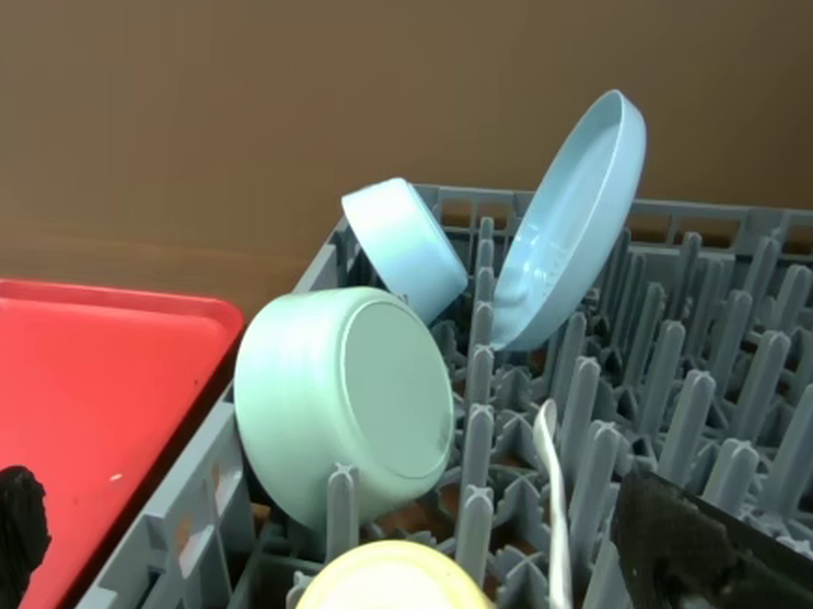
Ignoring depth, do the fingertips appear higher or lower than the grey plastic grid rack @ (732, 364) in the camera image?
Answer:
Lower.
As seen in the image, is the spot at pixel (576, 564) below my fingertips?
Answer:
Yes.
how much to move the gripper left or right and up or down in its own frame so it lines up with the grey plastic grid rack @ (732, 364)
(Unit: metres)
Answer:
Right by 0.26 metres / down by 0.14 metres.
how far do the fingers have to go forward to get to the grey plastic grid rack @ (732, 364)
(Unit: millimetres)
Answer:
~263 millimetres.
